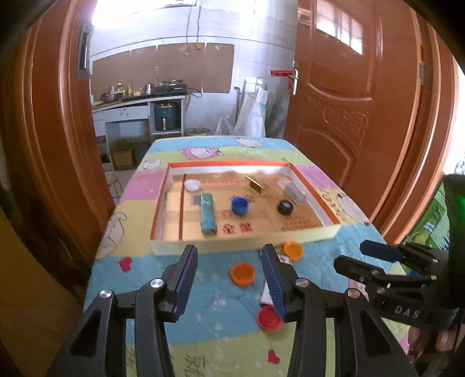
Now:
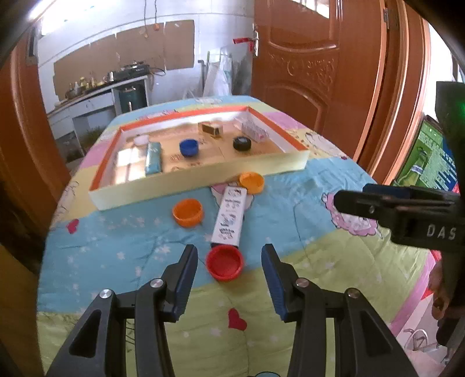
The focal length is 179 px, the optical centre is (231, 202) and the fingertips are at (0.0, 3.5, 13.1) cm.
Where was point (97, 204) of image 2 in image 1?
[153, 249]
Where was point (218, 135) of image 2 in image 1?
[264, 195]
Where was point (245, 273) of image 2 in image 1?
[282, 325]
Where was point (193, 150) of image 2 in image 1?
[244, 210]
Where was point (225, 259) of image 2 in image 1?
[270, 315]
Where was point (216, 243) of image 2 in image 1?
[265, 303]
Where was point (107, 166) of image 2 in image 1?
[159, 209]
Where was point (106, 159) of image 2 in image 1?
[159, 203]
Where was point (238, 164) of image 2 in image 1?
[283, 233]
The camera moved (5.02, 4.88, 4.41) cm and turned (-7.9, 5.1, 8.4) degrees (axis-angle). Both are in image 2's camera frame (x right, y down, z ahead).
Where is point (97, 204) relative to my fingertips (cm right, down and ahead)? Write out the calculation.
In image 1: (153, 249)
Lens distortion: too large to triangulate
Estimated depth ≈ 17.3 cm
Right of the camera ≈ -16.3 cm
Down from the camera ≈ 0.2 cm
Offset = (right, down, depth) − fingertips = (-16.3, 0.2, 17.3) − (0.0, 3.5, 13.1) = (-16.3, -3.3, 4.2) cm
If I closed now, would that point be between the fingertips? no
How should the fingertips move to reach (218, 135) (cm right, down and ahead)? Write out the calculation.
In image 1: (264, 195)
Lens distortion: too large to triangulate
Estimated depth ≈ 30.3 cm
Right of the camera ≈ -2.2 cm
Down from the camera ≈ -12.0 cm
Offset = (right, down, depth) − fingertips = (-2.2, -12.0, 30.3) − (0.0, 3.5, 13.1) = (-2.2, -15.5, 17.2) cm
If I closed now, would that point be between the fingertips? no
